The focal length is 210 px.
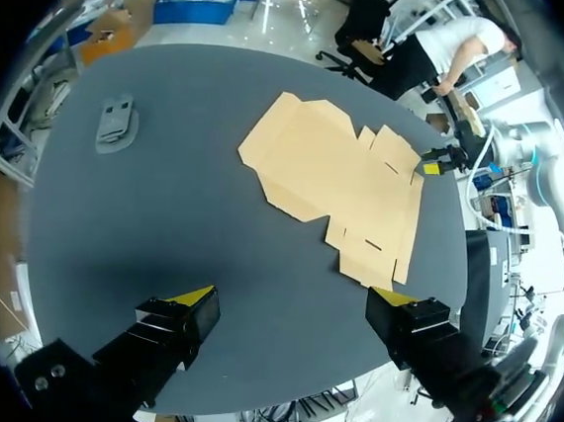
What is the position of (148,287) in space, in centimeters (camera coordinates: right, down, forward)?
(-17.8, 9.9, 22.3)

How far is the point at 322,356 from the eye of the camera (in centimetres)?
27.9

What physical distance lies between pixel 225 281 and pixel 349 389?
1392 mm

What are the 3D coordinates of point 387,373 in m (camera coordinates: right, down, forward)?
(0.835, 1.307, 1.133)

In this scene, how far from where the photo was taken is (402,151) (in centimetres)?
43.4

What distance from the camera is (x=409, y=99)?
2073 millimetres

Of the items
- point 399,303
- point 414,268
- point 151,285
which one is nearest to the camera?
point 399,303

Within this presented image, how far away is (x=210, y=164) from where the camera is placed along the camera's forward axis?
0.29 m

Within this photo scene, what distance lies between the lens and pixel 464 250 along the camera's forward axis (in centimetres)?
52.3

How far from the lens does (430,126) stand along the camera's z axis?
600 mm

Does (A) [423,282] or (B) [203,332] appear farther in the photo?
(A) [423,282]

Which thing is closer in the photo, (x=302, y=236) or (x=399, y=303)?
(x=399, y=303)

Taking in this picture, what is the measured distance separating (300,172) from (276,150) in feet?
0.17

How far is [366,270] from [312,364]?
19.3cm

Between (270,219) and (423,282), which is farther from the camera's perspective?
(423,282)

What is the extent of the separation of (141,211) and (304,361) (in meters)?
0.33

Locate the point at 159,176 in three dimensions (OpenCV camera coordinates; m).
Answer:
(-0.176, -0.051, 0.260)

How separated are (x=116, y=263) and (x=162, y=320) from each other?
9.12 inches

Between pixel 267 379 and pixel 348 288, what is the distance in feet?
0.67

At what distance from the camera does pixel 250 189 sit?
0.30 meters

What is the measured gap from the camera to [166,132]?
0.28 meters

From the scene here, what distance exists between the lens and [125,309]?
0.656 feet

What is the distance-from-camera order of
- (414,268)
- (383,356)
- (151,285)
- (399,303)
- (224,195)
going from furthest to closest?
(414,268) → (383,356) → (224,195) → (151,285) → (399,303)
